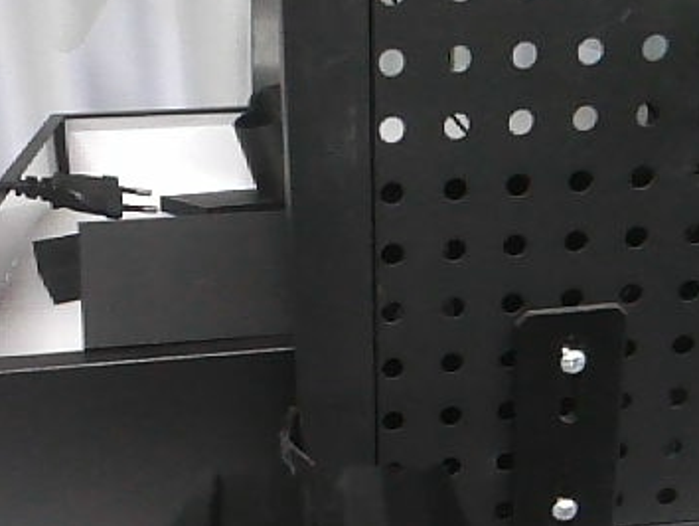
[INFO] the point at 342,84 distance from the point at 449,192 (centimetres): 4
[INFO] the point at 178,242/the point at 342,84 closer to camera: point at 342,84
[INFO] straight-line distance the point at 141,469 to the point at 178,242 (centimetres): 7
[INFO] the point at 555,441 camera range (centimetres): 27
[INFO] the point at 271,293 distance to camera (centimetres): 30
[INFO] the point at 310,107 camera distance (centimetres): 23
